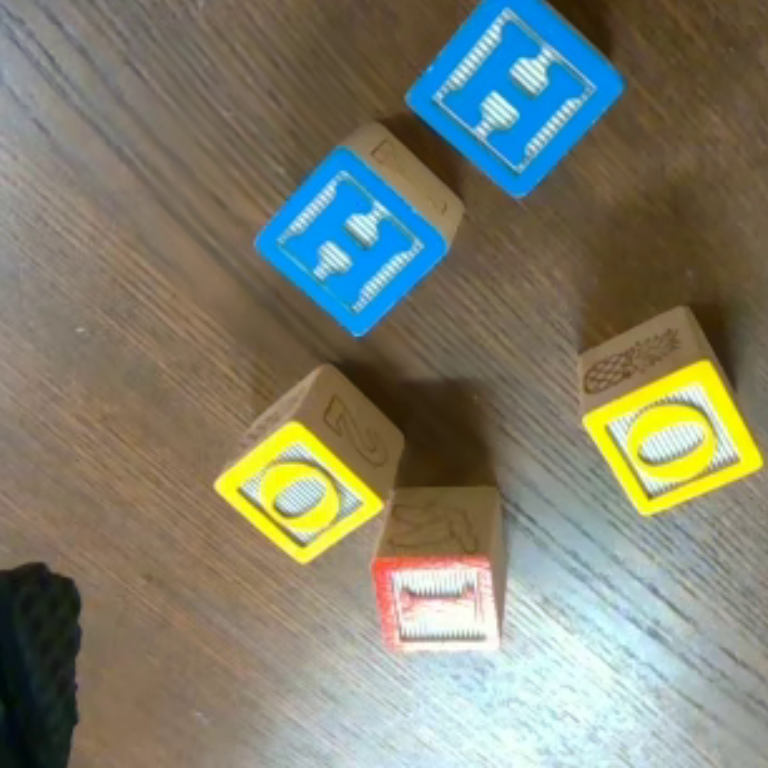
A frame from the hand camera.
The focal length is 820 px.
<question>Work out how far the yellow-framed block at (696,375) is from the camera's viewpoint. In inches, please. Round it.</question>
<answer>About 7 in.</answer>
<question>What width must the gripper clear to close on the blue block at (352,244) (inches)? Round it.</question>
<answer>1 in</answer>
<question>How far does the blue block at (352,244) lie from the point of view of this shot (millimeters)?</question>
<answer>Its depth is about 166 mm.</answer>
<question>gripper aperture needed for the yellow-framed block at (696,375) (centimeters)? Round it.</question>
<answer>Just about 3 cm.</answer>
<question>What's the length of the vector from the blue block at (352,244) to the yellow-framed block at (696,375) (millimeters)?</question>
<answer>76 mm</answer>
